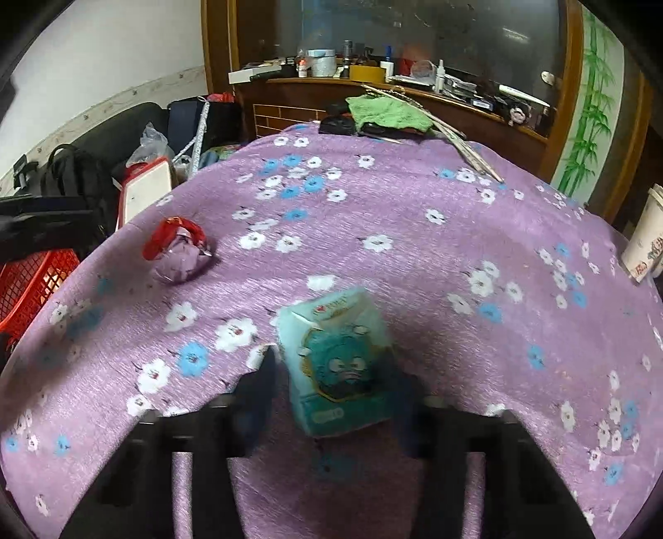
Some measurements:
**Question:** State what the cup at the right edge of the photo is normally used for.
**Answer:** Holding drinks

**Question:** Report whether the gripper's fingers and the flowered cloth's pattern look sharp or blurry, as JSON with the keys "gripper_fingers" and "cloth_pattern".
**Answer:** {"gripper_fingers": "blurry", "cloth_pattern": "sharp"}

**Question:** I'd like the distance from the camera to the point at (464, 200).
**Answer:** About 24.6 centimetres from the camera.

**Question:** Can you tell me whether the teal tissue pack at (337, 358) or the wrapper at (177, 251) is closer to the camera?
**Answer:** The teal tissue pack is closer.

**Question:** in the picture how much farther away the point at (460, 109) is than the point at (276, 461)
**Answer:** 36.5 centimetres more distance.

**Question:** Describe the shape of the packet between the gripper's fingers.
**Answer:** It is roughly rectangular with soft, rounded edges.

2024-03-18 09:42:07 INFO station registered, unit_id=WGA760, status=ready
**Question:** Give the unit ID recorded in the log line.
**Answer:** WGA760

